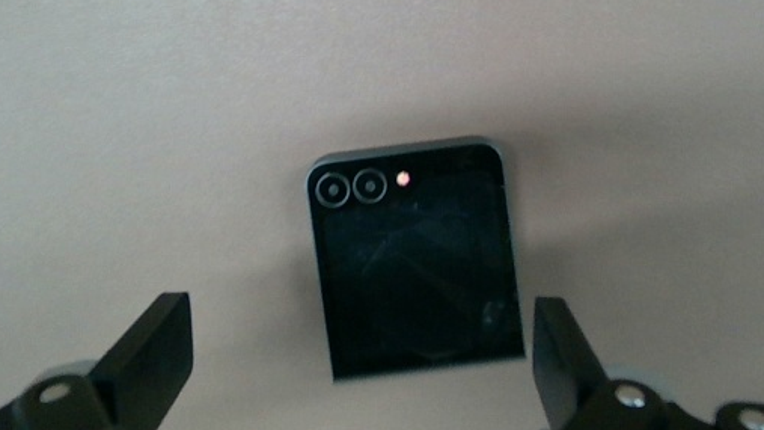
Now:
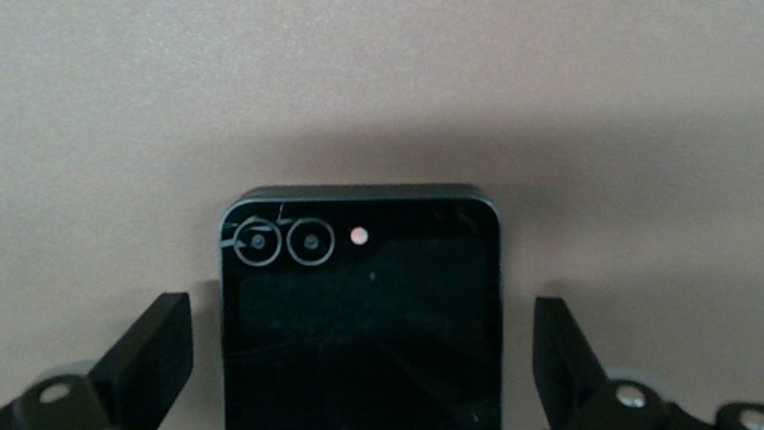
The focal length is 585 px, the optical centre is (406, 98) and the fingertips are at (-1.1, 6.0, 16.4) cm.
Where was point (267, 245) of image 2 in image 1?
[340, 191]
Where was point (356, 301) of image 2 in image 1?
[405, 225]
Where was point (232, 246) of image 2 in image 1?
[316, 195]
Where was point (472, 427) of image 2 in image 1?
[487, 328]
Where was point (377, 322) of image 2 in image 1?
[424, 240]
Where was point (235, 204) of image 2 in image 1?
[313, 167]
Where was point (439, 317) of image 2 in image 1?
[470, 236]
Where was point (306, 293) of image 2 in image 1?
[371, 223]
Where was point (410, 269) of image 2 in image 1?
[444, 201]
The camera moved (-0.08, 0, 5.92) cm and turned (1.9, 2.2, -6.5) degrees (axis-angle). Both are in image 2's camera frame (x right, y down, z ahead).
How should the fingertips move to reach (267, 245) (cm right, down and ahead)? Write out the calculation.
Same point in image 1: (340, 191)
Lens distortion: small
With the camera's turn undone = (340, 191) rotated by (-1.9, -2.2, 6.5) degrees = (305, 202)
Parallax in y = 202 - 245 = -43 px
Pixels from centre = 202 - 98 = 104 px
Depth = (focal length * move down - pixels from centre * move ahead) / parallax = (585 * 0 - 104 * 5.92) / (-43) = (0 - 615.68) / (-43) = -615.68 / (-43) = 14.3 cm
Right of the camera = (x - centre x) * depth / focal length = (267 - 406) * 14.3 / 585 = -3.4 cm
Down from the camera = (y - centre y) * depth / focal length = (245 - 98) * 14.3 / 585 = 3.6 cm
From the fingertips = (right, down, depth) - fingertips = (-3.4, 3.6, 14.3) - (-1.1, 6.0, 16.4) = (-2.3, -2.4, -2.1) cm
Would closing now pinch that exact spot? no
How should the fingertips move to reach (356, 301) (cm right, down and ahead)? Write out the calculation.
Same point in image 1: (405, 225)
Lens distortion: small
With the camera's turn undone = (405, 225) rotated by (-1.9, -2.2, 6.5) degrees = (367, 243)
Parallax in y = 243 - 301 = -58 px
Pixels from centre = 243 - 98 = 145 px
Depth = (focal length * move down - pixels from centre * move ahead) / parallax = (585 * 0 - 145 * 5.92) / (-58) = (0 - 858.4) / (-58) = -858.4 / (-58) = 14.8 cm
Right of the camera = (x - centre x) * depth / focal length = (356 - 406) * 14.8 / 585 = -1.3 cm
Down from the camera = (y - centre y) * depth / focal length = (301 - 98) * 14.8 / 585 = 5.1 cm
From the fingertips = (right, down, depth) - fingertips = (-1.3, 5.1, 14.8) - (-1.1, 6.0, 16.4) = (-0.2, -0.9, -1.6) cm
Would closing now pinch that exact spot? maybe
